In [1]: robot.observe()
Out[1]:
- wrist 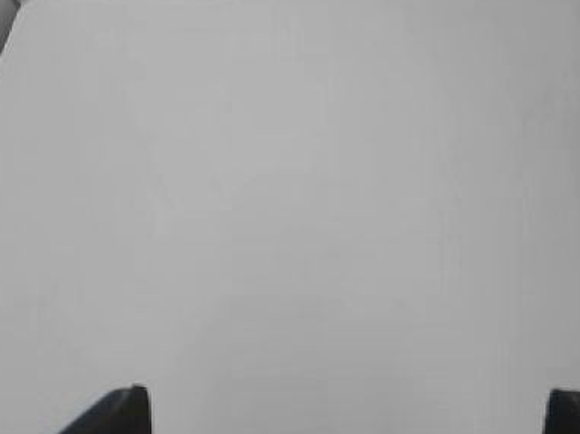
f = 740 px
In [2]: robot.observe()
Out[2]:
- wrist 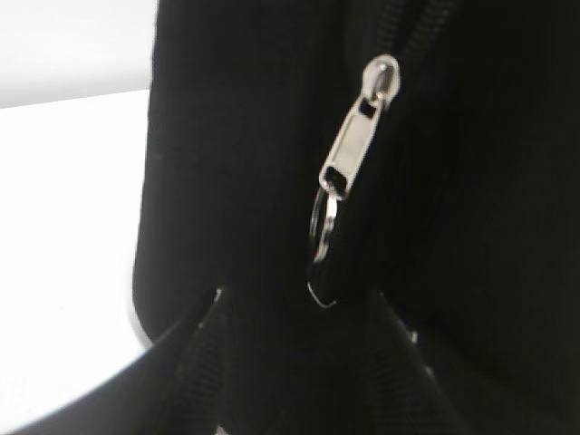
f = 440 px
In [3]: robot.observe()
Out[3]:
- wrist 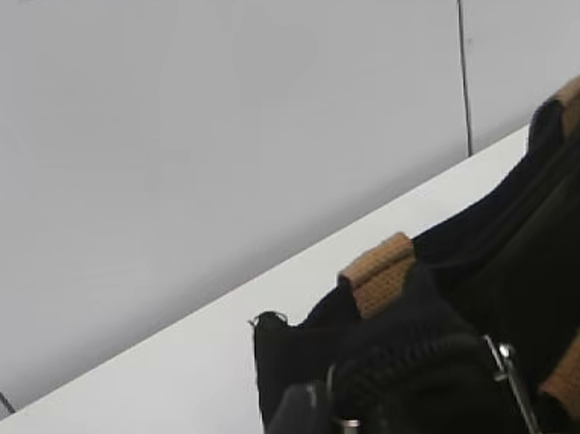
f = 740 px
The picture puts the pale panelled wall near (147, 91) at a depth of 0.531 m.
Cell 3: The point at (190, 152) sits 0.572 m from the camera.
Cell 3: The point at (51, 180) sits 0.520 m from the camera.
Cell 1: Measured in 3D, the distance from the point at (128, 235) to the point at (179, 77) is 0.143 m.
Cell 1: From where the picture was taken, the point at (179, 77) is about 0.528 m away.
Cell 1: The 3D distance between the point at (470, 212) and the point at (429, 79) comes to 0.120 m.
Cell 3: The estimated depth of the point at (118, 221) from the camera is 0.563 m.
